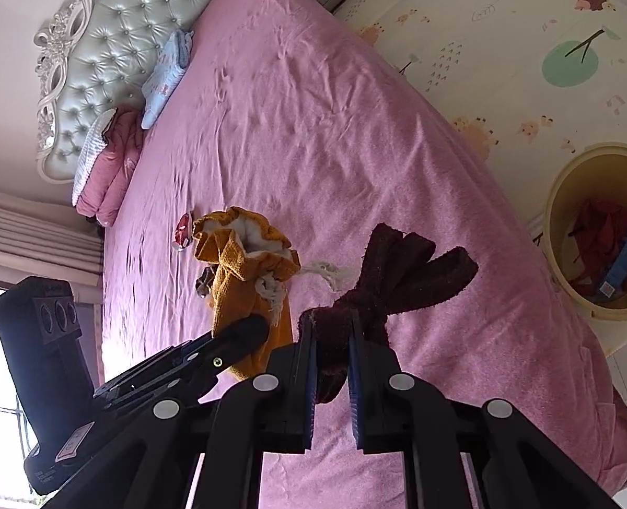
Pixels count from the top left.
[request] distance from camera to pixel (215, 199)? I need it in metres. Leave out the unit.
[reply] 0.676
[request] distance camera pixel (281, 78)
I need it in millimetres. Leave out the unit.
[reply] 579
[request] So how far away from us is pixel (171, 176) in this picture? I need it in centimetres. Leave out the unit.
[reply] 98.0
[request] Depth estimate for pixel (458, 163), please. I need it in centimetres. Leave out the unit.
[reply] 32.7
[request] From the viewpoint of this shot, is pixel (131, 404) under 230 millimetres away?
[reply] Yes.
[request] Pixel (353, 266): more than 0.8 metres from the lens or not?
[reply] No.
